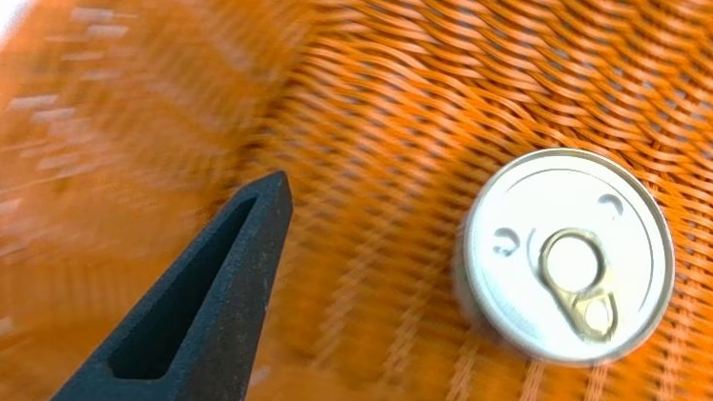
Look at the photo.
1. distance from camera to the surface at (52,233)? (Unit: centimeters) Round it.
16 centimeters
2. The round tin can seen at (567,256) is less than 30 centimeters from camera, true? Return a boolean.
true
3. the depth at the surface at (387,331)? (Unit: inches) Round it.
8 inches
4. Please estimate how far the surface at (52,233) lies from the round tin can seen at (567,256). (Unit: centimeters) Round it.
14 centimeters
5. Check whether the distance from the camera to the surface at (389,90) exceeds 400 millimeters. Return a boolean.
false
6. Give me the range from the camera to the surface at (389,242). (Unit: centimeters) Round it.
22 centimeters
